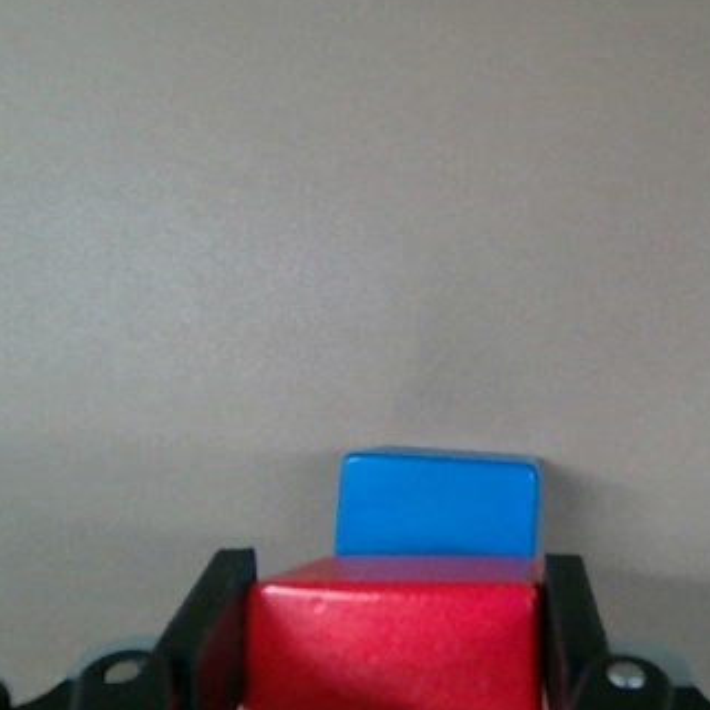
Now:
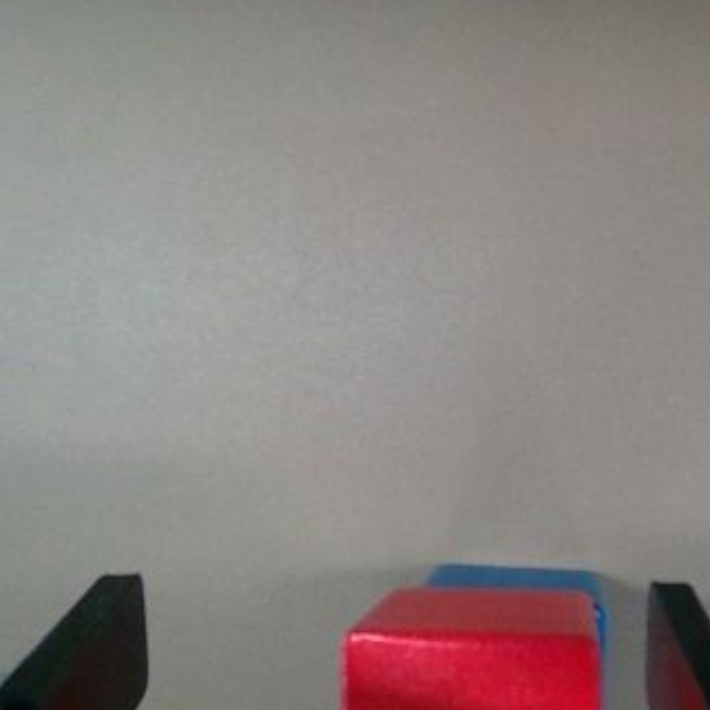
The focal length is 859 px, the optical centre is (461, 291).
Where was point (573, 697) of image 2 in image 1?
moved
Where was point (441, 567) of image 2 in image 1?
[382, 452]
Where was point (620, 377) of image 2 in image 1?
[569, 267]
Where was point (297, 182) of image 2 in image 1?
[255, 69]
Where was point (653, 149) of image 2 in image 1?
[611, 45]
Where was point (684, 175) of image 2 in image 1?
[641, 72]
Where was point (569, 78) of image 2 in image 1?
out of view
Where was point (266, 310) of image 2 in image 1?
[219, 194]
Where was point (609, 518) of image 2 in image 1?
[552, 406]
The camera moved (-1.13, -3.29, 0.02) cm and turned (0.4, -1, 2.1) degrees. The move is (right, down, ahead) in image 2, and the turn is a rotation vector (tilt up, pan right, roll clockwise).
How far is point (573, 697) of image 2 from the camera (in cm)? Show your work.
In image 1: it moved, so can't triangulate
Estimated depth ≈ 17.5 cm
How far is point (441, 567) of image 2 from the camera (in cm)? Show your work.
In image 1: (382, 452)
Lens distortion: small
Corrected for the turn = (382, 452) rotated by (-0.4, 1, -2.1) degrees = (403, 460)
Parallax in y = 460 - 567 = -107 px
Pixels from centre = 460 - 291 = 169 px
Depth = (focal length · move down - pixels from centre · move ahead) / parallax = (859 · (-3.29) - 169 · 0.02) / (-107) = (-2826.11 - 3.38) / (-107) = -2829.49 / (-107) = 26.4 cm
